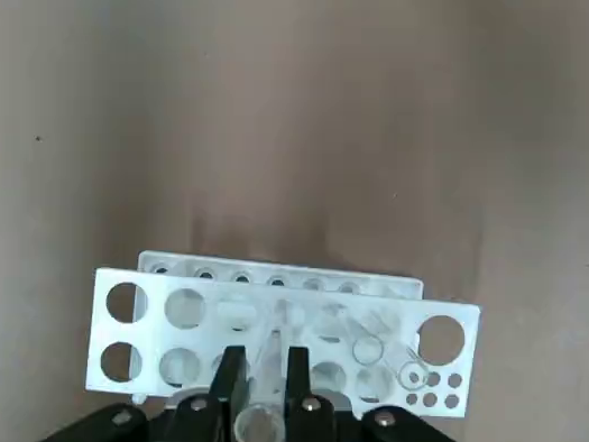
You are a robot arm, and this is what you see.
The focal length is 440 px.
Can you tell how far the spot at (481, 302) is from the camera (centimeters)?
approximately 35.1 centimeters

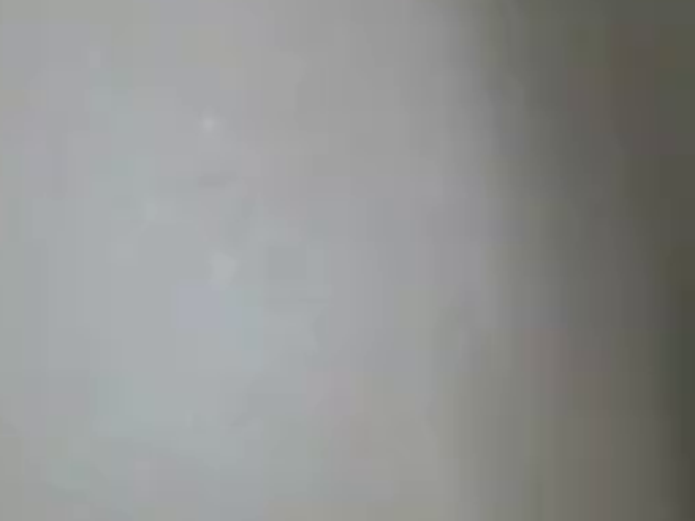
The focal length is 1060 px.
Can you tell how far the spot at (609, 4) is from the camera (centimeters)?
approximately 55.7 centimeters

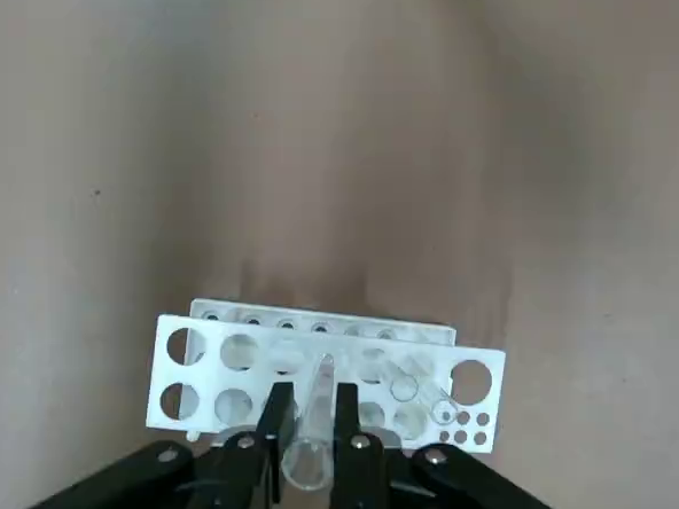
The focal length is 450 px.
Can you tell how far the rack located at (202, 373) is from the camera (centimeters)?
approximately 26.5 centimeters

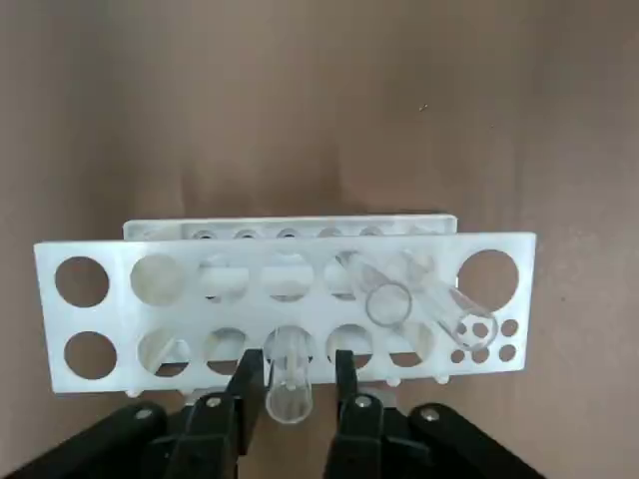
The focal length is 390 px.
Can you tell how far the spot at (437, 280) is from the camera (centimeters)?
approximately 17.5 centimeters

